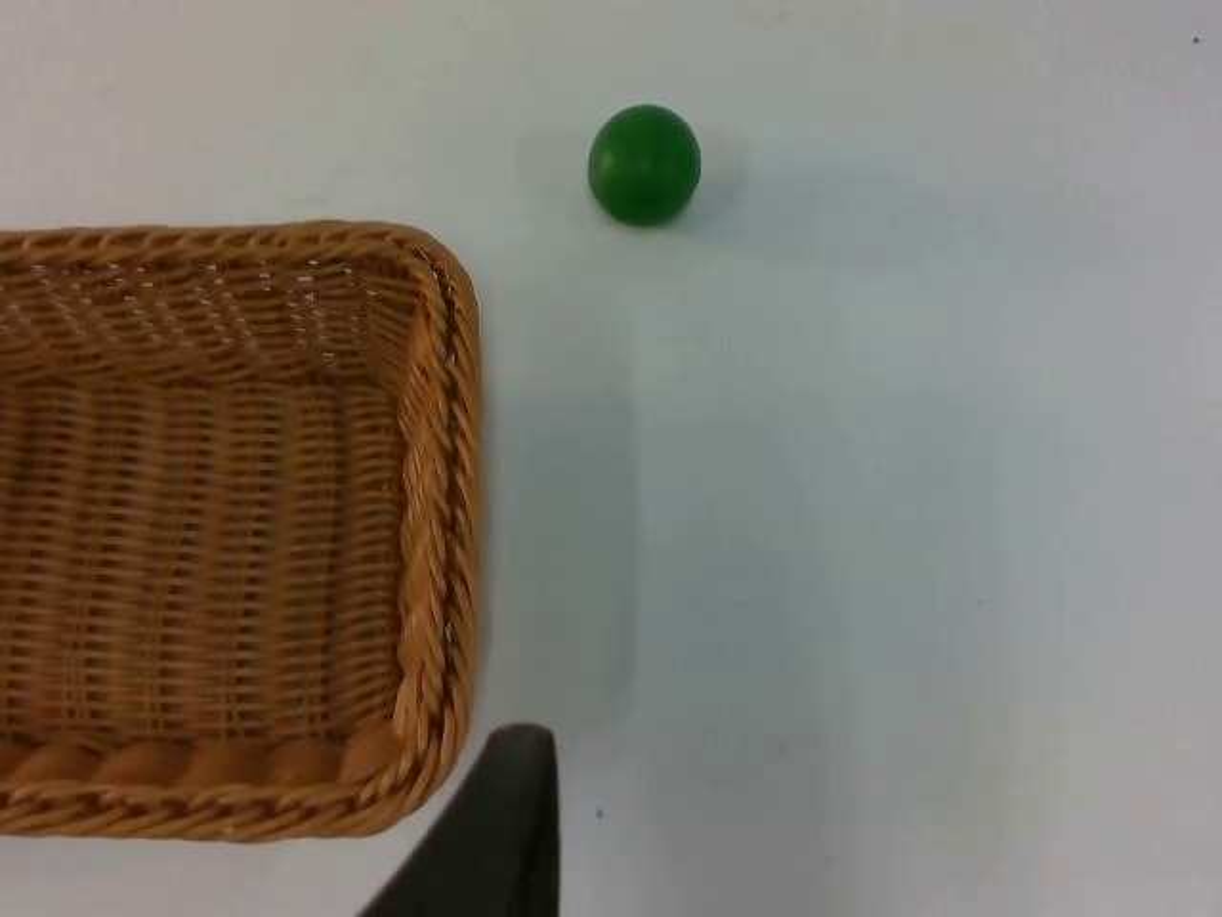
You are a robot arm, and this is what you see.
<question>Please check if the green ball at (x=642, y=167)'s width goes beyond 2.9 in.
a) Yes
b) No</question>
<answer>b) No</answer>
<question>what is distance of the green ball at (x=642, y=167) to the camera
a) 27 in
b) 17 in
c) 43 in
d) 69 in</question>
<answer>b) 17 in</answer>
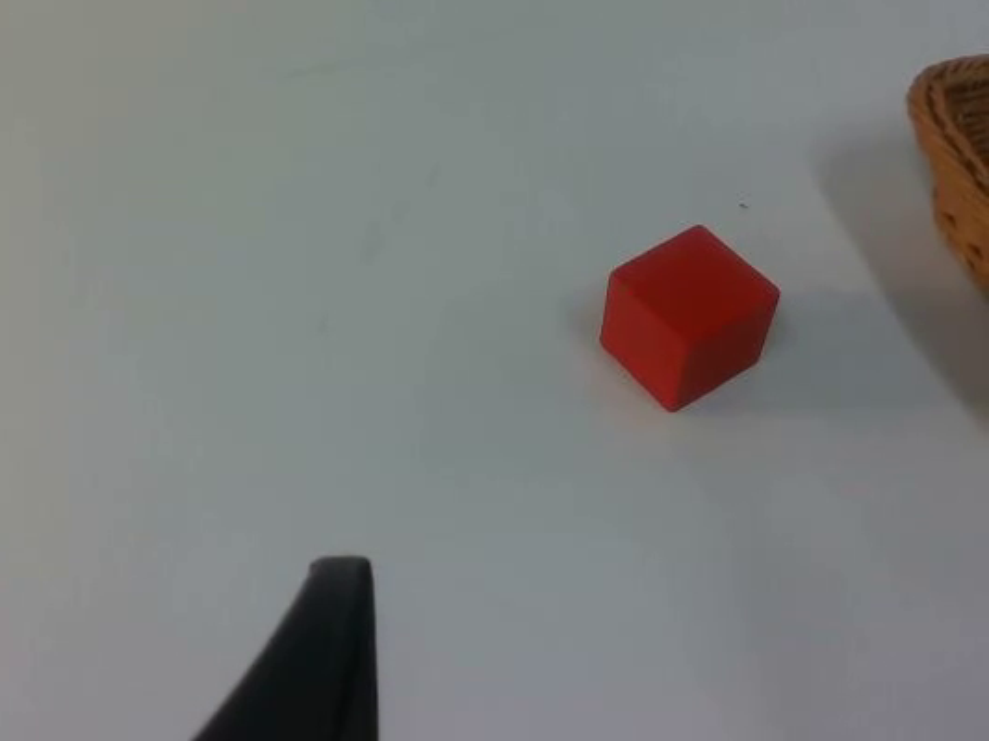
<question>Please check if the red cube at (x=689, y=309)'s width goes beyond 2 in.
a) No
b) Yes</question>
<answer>b) Yes</answer>
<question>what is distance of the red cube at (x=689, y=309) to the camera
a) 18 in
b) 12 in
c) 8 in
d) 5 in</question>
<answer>a) 18 in</answer>
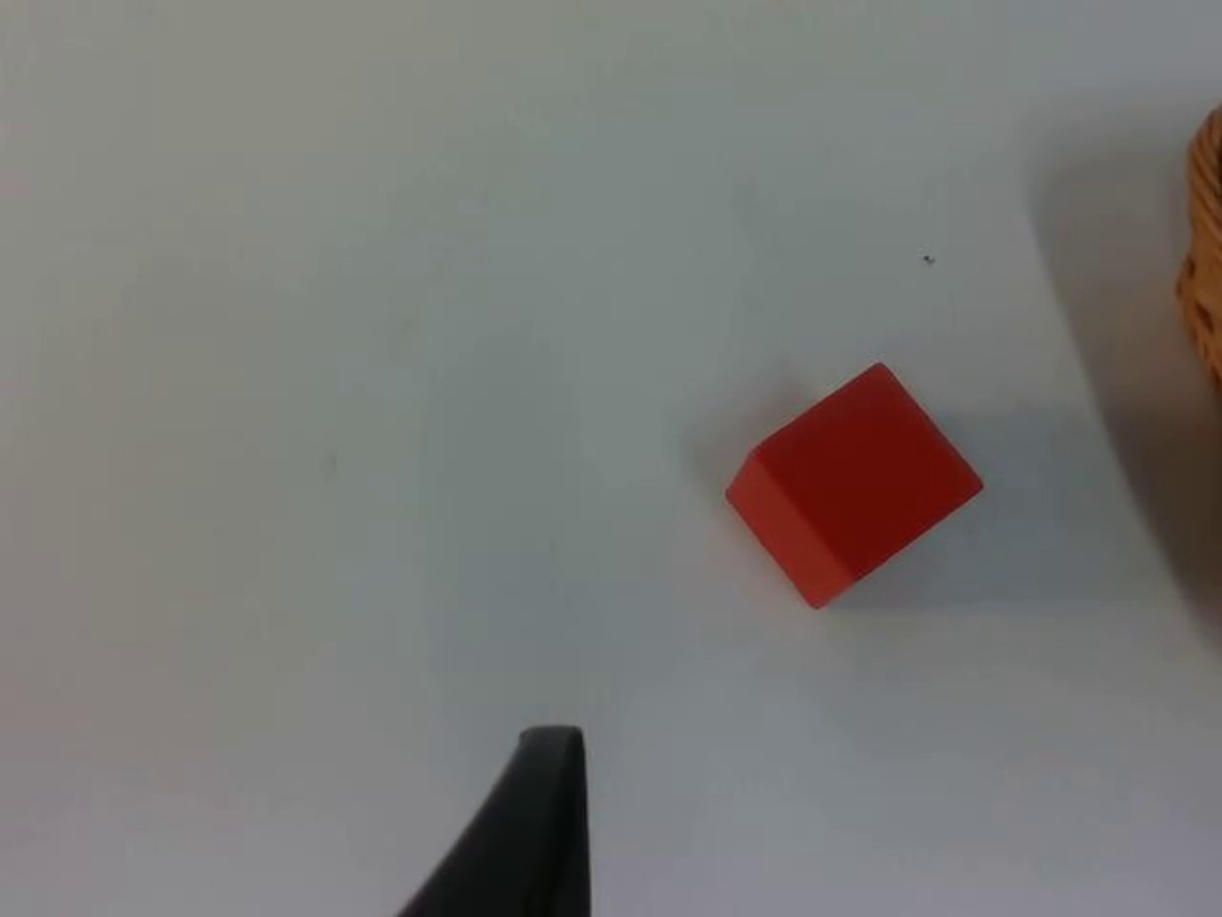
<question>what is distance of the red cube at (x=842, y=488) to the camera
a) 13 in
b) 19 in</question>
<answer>a) 13 in</answer>
